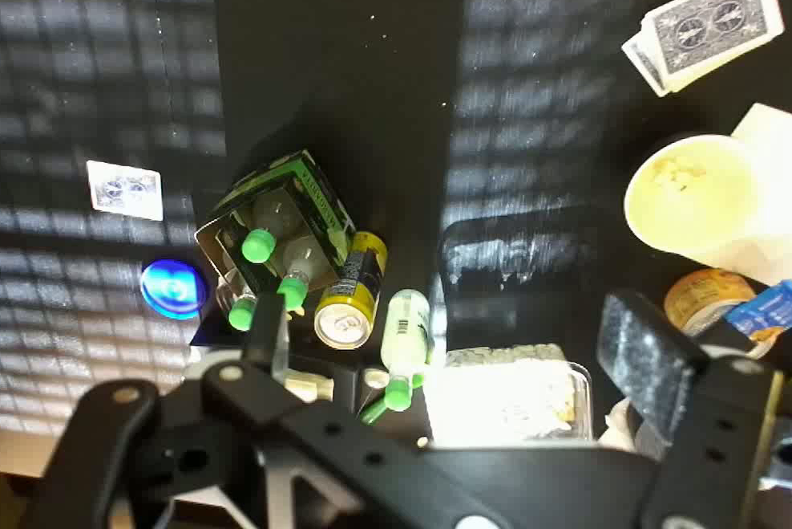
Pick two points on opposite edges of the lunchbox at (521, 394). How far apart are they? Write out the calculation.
Real size ≈ 19.3 cm
Edges: (426, 399), (590, 391)
Size in the image = √((590 - 426)² + (399 - 391)²) = 164 px
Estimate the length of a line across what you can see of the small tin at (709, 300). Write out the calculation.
Real size ≈ 5.6 cm
Edges: (691, 273), (720, 316)
Size in the image = √((720 - 691)² + (316 - 273)²) = 52 px
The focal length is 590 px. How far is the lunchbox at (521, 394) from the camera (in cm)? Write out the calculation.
Depth = focal length · real size / size in the image = 590 · 19.3 / 164 = 69.4 cm
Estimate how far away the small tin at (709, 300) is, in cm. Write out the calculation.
Depth = focal length · real size / size in the image = 590 · 5.6 / 52 = 63.5 cm
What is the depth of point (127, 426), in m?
0.099
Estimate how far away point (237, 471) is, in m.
0.117
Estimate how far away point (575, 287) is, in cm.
66.6
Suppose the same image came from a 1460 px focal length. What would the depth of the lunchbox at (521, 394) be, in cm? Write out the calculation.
Depth = focal length · real size / size in the image = 1460 · 19.3 / 164 = 171.8 cm
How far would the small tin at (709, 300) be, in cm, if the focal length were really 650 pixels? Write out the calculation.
Depth = focal length · real size / size in the image = 650 · 5.6 / 52 = 70.0 cm
